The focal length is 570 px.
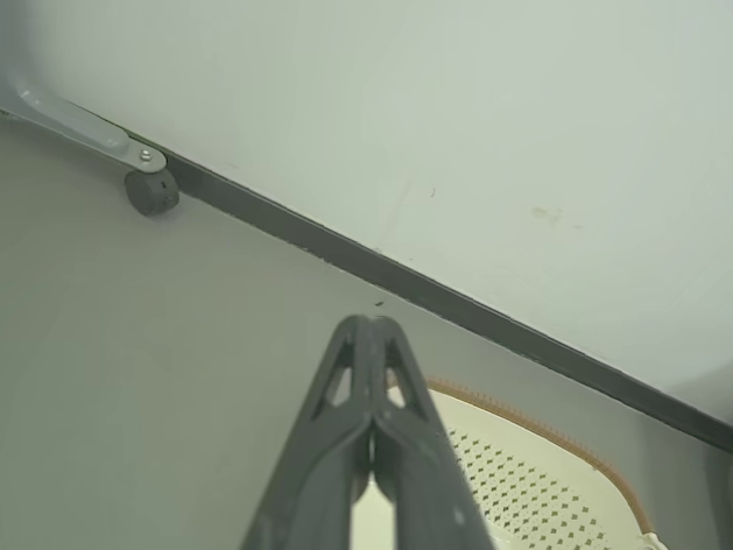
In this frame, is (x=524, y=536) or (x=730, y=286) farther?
(x=730, y=286)

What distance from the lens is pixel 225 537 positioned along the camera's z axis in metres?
0.482

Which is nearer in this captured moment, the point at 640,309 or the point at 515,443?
the point at 515,443

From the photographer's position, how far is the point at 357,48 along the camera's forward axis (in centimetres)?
60.8

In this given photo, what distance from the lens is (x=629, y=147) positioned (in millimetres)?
598

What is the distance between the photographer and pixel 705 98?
1.815 ft

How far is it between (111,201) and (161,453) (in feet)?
1.141

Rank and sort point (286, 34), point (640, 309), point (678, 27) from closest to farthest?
point (678, 27)
point (286, 34)
point (640, 309)

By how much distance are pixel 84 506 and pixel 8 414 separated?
11.0cm

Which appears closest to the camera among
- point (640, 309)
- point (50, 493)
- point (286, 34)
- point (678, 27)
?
point (50, 493)

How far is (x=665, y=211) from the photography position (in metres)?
0.628

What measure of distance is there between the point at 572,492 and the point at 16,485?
0.497 metres

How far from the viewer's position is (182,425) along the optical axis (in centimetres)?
54.0

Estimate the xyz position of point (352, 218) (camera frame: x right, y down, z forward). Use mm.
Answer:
(-17, -72, 736)

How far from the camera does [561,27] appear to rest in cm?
54.9

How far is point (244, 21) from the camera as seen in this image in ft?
2.029

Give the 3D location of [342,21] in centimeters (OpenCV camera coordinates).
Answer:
(-2.4, -25.8, 59.5)

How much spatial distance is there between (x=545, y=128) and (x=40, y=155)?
23.92 inches

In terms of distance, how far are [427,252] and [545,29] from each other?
292 mm

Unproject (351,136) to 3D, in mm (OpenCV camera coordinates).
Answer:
(-16, -159, 669)

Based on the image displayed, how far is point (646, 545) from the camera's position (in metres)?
0.476

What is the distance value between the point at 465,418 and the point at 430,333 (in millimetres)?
247
